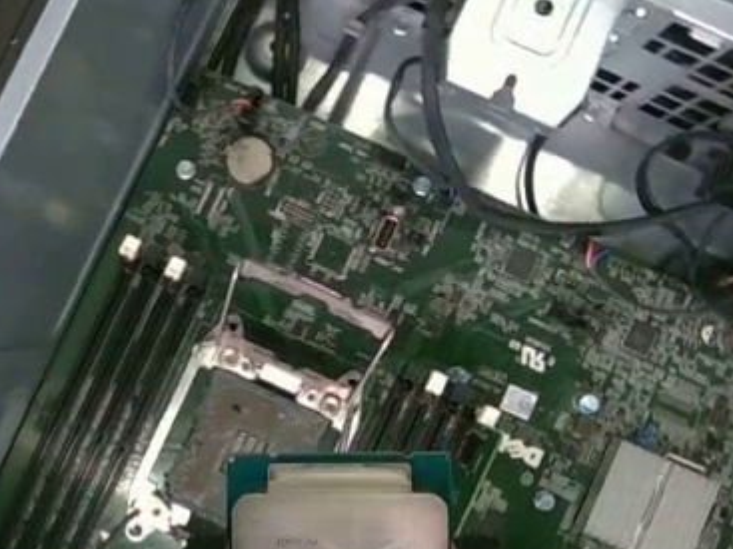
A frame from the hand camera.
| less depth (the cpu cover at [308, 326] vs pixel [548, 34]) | Pixel [548, 34]. |
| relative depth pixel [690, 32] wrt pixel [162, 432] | -5 centimetres. |
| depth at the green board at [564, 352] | 34 centimetres. |
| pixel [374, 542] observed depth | 15 centimetres. |
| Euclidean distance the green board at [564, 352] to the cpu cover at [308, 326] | 11 centimetres. |
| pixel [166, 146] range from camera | 33 centimetres. |
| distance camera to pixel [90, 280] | 33 centimetres. |
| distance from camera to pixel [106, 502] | 32 centimetres. |
